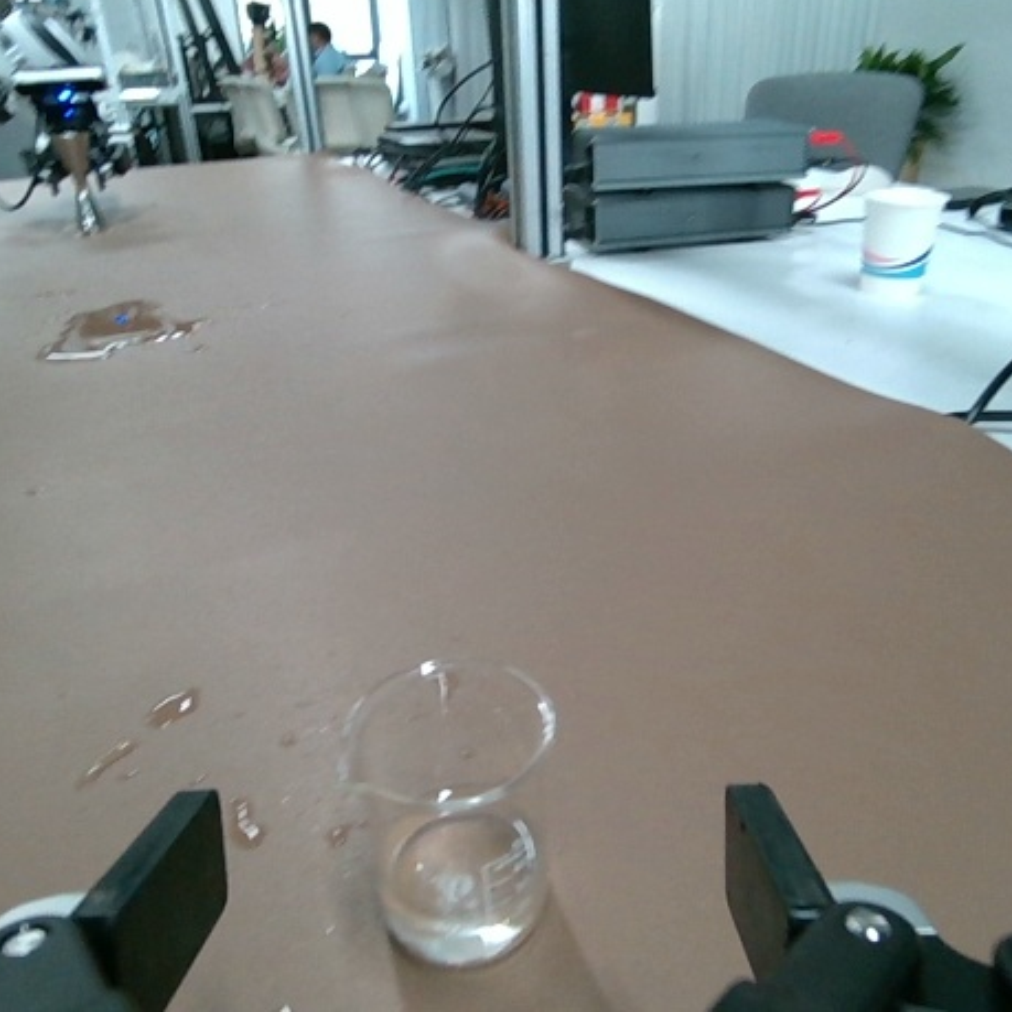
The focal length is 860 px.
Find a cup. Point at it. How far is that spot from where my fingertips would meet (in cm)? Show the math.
Where the fingertips would meet: pixel (477, 797), depth ≈ 16.4 cm
Cup: pixel (448, 741), depth ≈ 28.1 cm
Forward = object depth − fingertip depth = 28.1 − 16.4 = 11.7 cm
Right of the fingertips ≈ -1.7 cm
Down from the fingertips ≈ 2.5 cm
Straight-line distance = √(forward² + right² + down²) = √(11.7² + (-1.7)² + 2.5²) = 12.1 cm
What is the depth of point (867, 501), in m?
0.41
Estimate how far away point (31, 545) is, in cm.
40.1
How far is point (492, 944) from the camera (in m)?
0.21
